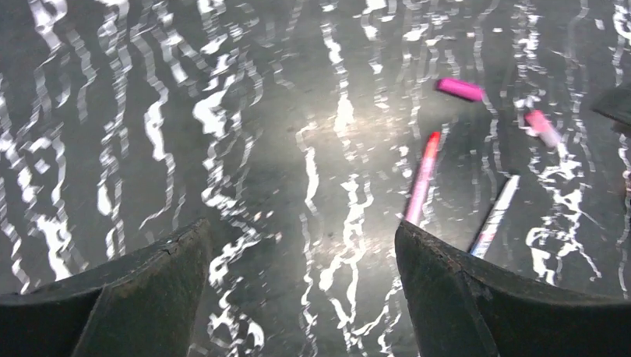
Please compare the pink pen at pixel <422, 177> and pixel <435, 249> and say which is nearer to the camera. That would be pixel <435, 249>.
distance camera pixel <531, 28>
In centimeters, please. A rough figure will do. Looks like 33 centimeters.
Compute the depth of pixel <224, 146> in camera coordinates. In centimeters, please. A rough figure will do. Around 32 centimeters.
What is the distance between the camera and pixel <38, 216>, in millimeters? The camera is 309 millimeters from pixel <38, 216>.
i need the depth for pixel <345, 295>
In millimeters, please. Depth: 334 millimeters.
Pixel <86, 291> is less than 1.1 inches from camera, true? No
